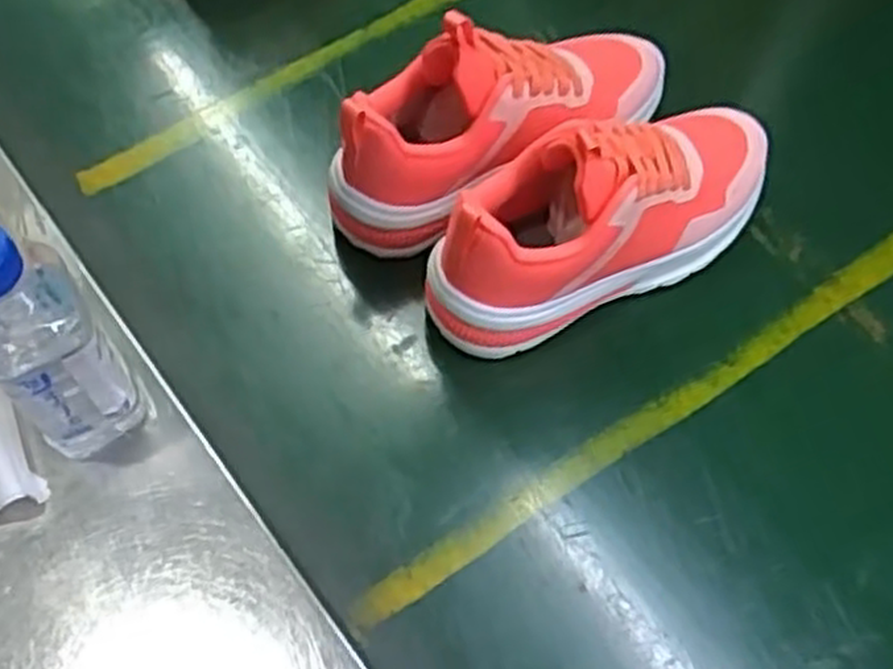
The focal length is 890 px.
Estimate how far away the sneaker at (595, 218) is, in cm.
52.4
